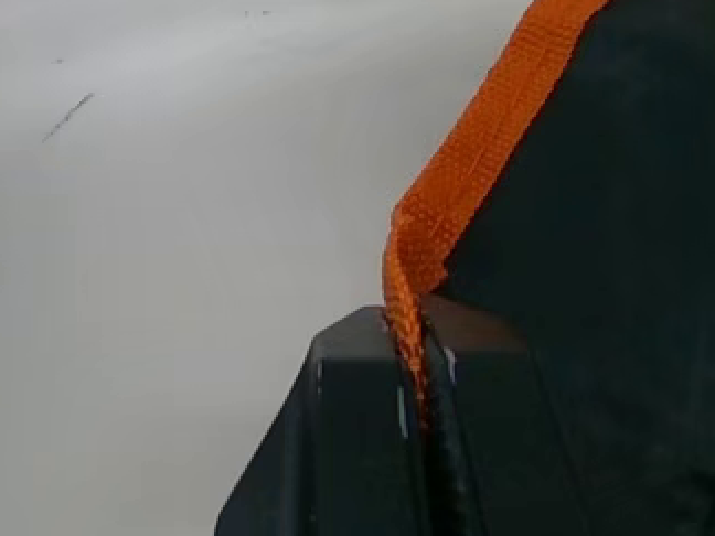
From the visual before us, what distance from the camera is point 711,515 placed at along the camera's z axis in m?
0.098

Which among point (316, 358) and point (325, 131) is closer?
point (316, 358)

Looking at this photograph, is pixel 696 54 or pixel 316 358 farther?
pixel 696 54

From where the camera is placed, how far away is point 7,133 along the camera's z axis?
17.4 cm

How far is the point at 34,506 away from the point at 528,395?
0.079 metres

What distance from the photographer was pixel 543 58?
138 mm

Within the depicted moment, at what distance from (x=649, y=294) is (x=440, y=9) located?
79 mm

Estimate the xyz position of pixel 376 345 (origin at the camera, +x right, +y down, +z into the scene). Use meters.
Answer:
(0.002, 0.007, 0.079)

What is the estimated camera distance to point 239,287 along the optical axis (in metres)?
0.133

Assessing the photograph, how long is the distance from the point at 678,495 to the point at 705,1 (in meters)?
0.090

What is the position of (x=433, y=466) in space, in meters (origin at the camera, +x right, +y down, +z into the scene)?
(0.006, 0.016, 0.069)

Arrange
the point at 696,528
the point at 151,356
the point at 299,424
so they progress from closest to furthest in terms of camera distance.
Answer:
the point at 299,424 < the point at 696,528 < the point at 151,356

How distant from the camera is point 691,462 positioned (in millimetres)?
102

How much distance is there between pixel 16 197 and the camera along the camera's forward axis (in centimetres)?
16.1

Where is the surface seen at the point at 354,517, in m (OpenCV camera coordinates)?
(0.000, 0.018, 0.061)

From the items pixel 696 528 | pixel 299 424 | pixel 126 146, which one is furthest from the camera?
pixel 126 146

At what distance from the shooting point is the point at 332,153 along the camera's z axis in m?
0.146

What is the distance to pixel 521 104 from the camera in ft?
0.444

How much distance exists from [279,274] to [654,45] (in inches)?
2.81

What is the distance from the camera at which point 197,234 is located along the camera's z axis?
14.4cm

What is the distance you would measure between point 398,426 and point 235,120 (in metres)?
0.106

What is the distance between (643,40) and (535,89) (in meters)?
0.022

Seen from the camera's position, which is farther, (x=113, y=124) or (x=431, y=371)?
(x=113, y=124)
